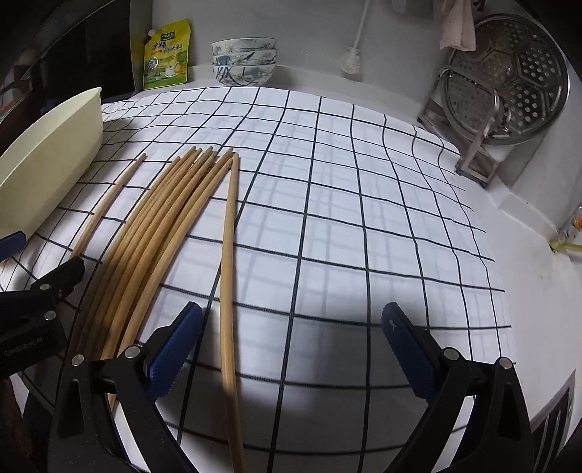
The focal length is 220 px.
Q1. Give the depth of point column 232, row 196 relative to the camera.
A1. Around 165 millimeters

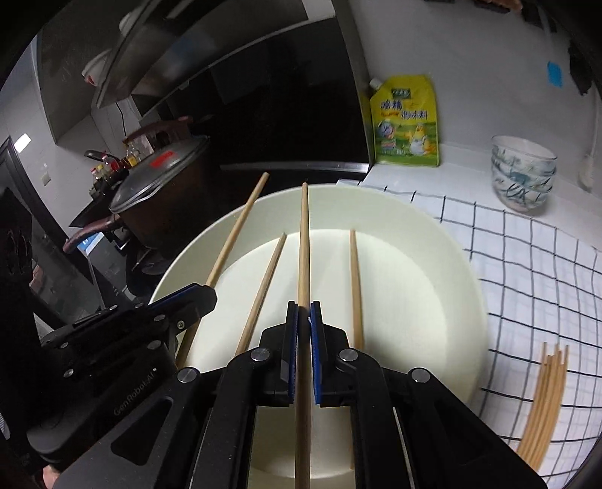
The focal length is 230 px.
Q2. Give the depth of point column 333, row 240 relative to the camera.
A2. Around 265 millimeters

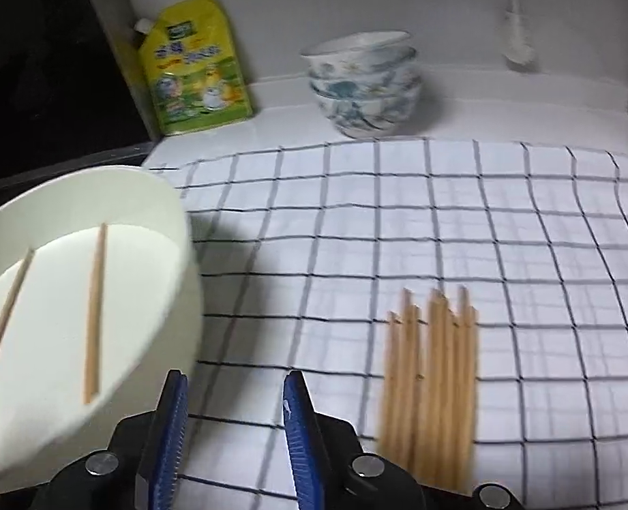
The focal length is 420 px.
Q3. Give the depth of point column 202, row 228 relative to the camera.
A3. Around 364 millimeters

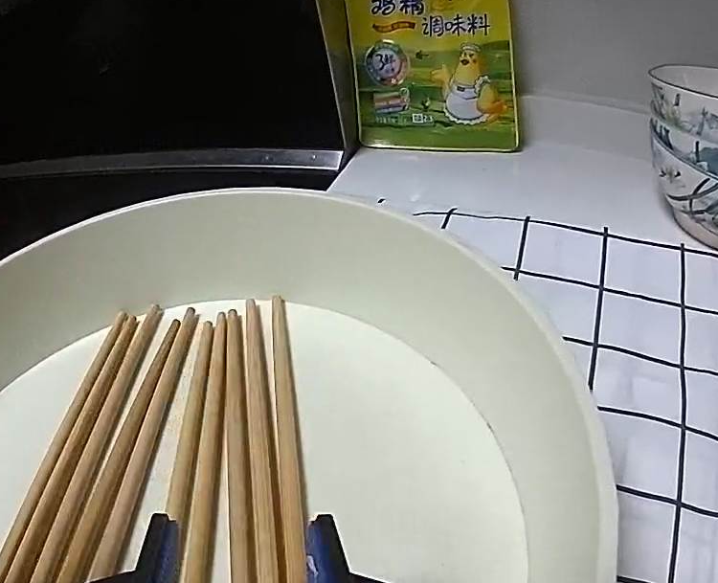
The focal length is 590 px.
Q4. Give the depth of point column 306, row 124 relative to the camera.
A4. Around 449 millimeters

